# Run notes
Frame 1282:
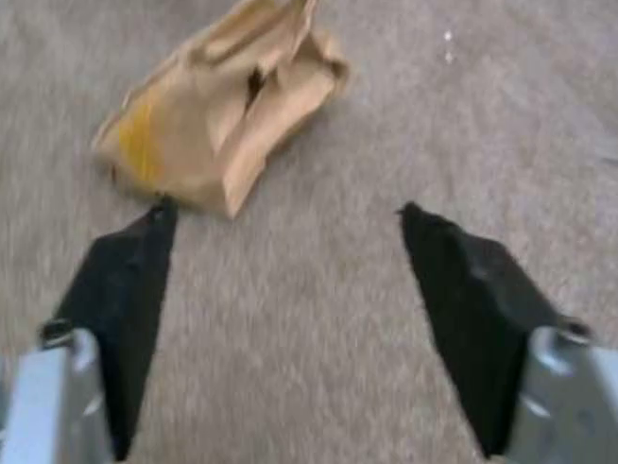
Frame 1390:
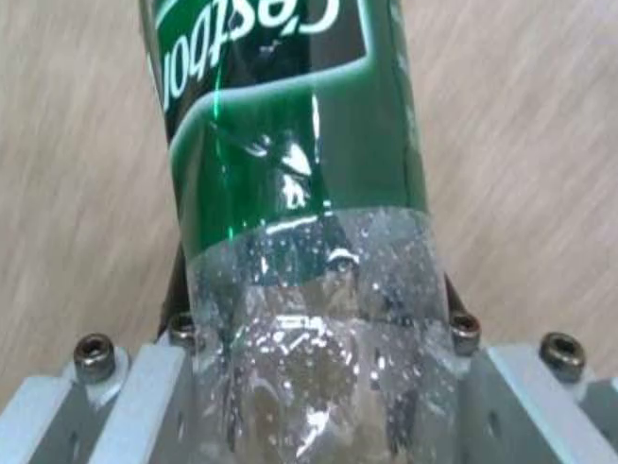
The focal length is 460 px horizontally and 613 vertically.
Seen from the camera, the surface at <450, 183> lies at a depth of 0.213 m.
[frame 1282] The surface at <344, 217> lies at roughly 0.342 m from the camera.
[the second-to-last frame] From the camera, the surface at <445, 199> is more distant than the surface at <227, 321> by 0.117 m.
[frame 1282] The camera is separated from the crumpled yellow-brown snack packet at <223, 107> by 0.283 m.
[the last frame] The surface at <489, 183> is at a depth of 0.217 m.
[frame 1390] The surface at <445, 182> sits 0.213 m from the camera.
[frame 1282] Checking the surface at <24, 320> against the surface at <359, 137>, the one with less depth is the surface at <24, 320>.
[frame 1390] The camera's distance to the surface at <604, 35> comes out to 0.272 m.
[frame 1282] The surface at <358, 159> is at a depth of 0.376 m.
